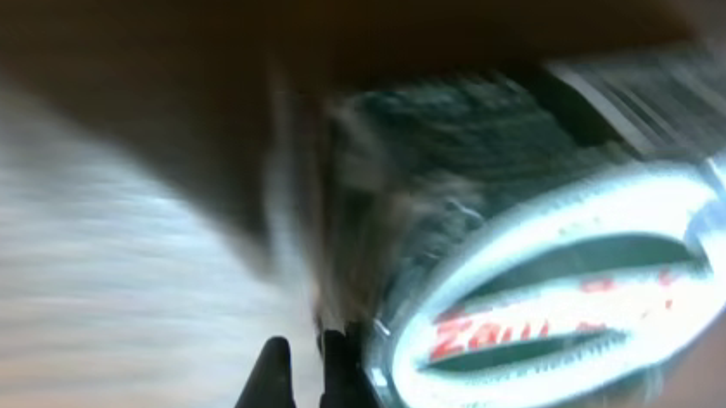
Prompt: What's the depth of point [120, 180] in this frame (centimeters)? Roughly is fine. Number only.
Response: 8

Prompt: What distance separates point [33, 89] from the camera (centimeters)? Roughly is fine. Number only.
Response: 7

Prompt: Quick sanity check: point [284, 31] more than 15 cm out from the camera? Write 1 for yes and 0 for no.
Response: 0

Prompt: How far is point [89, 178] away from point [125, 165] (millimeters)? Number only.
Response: 6

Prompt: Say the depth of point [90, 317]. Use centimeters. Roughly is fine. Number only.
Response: 10

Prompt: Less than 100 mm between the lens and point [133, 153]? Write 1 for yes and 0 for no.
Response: 1

